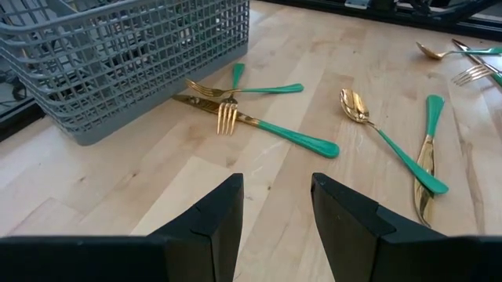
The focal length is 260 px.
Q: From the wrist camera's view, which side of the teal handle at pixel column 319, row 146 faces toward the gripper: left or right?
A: Left
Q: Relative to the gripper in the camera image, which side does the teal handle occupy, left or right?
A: Right
